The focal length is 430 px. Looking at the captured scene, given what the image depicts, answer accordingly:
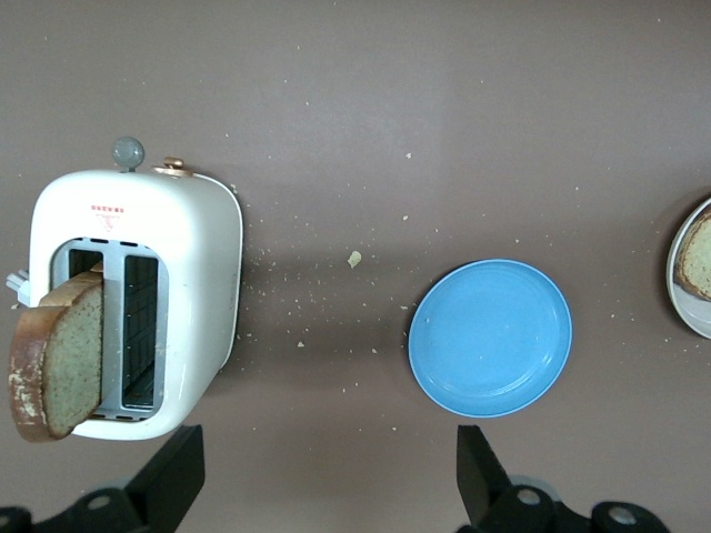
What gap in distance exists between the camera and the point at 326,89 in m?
0.47

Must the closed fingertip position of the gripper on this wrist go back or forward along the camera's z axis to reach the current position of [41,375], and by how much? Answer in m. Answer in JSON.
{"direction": "forward", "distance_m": 0.104}

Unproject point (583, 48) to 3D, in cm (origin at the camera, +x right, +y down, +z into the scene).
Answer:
(25.1, -25.0, 47.7)

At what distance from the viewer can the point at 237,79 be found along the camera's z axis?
0.46 metres

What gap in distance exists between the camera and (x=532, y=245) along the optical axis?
0.52 meters

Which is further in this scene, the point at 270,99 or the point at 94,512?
the point at 270,99

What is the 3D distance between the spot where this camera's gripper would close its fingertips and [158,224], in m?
0.23

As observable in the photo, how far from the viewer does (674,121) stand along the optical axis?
499mm

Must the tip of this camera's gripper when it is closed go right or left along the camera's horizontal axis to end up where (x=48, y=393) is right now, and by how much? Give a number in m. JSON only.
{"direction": "left", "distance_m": 0.191}

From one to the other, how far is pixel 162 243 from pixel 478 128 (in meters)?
0.35

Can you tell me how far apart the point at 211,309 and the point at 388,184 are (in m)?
0.24

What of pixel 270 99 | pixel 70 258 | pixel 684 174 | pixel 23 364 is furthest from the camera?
pixel 684 174

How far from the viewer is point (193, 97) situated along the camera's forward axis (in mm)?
459

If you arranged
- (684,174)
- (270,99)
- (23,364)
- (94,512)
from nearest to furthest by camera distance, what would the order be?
(94,512)
(23,364)
(270,99)
(684,174)

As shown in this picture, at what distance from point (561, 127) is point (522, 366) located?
0.29 metres

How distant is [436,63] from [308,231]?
0.763 feet

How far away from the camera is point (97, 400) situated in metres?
0.34

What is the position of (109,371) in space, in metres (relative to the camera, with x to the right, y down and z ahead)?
(-0.203, 0.081, 0.347)

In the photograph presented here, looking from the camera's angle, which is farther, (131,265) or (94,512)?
(131,265)

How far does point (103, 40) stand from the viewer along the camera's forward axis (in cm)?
44.3

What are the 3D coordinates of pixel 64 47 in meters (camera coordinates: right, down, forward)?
(-0.304, -0.232, 0.442)

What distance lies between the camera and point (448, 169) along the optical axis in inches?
19.41

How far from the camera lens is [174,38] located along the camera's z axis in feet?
1.47

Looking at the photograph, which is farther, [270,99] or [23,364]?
[270,99]

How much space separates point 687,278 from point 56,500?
0.83m

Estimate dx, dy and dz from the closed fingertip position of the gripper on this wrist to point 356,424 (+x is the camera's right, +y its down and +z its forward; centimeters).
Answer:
(0.7, 13.3, 38.4)

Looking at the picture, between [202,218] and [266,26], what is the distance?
238 millimetres
